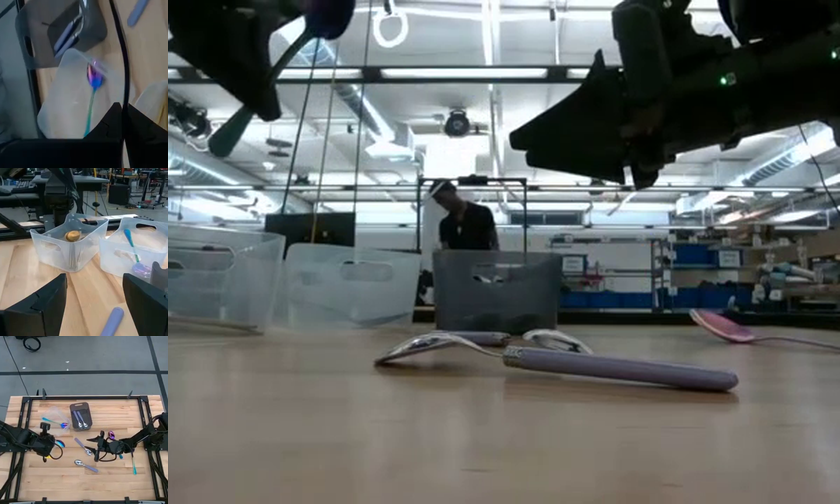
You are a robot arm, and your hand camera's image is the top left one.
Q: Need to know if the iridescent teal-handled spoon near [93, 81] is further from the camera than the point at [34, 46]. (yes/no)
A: no
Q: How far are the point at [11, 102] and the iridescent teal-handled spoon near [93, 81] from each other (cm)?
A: Roughly 227.2 centimetres.
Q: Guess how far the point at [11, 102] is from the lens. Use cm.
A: 233.6 centimetres, roughly.
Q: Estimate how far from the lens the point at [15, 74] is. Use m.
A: About 2.202 metres.
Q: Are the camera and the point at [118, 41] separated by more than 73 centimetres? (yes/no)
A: no
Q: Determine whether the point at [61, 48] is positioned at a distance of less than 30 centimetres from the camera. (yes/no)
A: no
